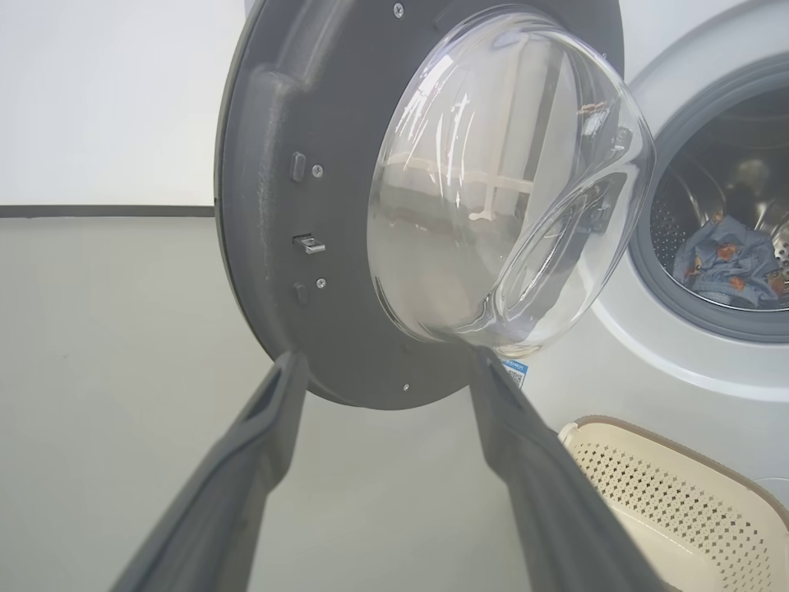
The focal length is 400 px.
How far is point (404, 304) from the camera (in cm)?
33.2
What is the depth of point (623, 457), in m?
0.58
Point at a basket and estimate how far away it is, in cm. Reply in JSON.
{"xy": [711, 527], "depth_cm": 52.9}
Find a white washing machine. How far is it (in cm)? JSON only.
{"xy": [777, 85], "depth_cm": 39.7}
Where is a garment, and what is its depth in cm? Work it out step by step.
Location: (725, 265)
Endpoints: (686, 241), (783, 290)
Apparent size = sqrt((783 - 686)**2 + (290 - 241)**2) = 109 px
Real size ~ 15.2 cm
Distance from the camera = focal length * real size / apparent size = 400 * 15.2 / 109 = 55.8 cm
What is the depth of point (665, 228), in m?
0.61
